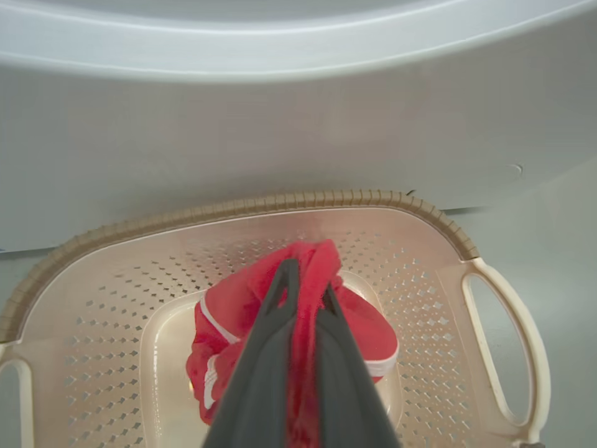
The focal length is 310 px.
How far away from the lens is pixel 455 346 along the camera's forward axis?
18.5 centimetres

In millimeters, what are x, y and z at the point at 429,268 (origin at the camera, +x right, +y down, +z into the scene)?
(82, 28, 190)

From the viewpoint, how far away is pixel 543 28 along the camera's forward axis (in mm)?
99

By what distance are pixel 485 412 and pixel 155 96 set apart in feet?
0.732

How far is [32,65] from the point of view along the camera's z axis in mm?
88

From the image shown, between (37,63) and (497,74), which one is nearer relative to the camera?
(37,63)

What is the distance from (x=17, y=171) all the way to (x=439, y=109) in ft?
0.648

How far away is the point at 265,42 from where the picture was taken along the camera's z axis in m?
0.102

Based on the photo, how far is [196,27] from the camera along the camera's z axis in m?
0.098

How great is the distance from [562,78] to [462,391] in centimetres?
17.5

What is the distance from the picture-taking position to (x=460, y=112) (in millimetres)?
144

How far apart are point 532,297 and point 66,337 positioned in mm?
418

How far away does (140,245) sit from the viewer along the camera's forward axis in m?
0.175

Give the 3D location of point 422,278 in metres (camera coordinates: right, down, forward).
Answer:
(0.081, 0.036, 0.198)

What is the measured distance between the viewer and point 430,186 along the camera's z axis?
0.244 m

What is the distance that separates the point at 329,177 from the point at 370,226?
4.1 cm

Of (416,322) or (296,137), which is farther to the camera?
(416,322)

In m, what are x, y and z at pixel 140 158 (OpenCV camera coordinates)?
(-0.075, -0.031, 0.145)

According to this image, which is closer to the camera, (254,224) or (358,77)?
(358,77)

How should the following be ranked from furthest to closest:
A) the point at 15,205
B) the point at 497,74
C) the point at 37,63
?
the point at 15,205, the point at 497,74, the point at 37,63

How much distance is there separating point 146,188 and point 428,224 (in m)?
0.162

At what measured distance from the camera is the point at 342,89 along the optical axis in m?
0.118

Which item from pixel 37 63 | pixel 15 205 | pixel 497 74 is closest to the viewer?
pixel 37 63
